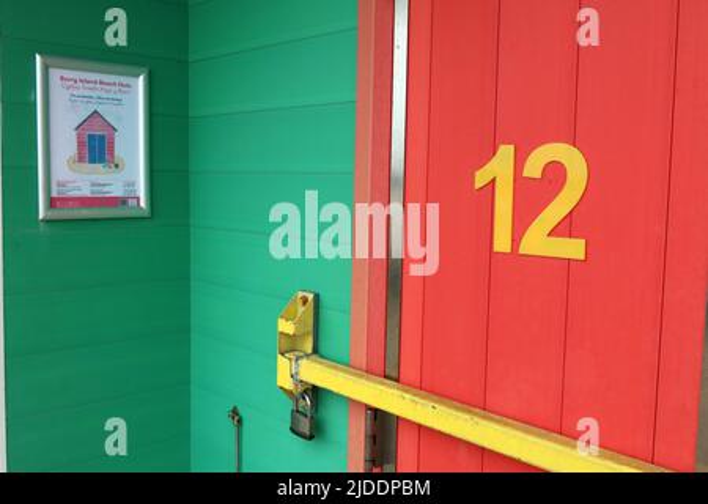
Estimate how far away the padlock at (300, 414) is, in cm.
178.8
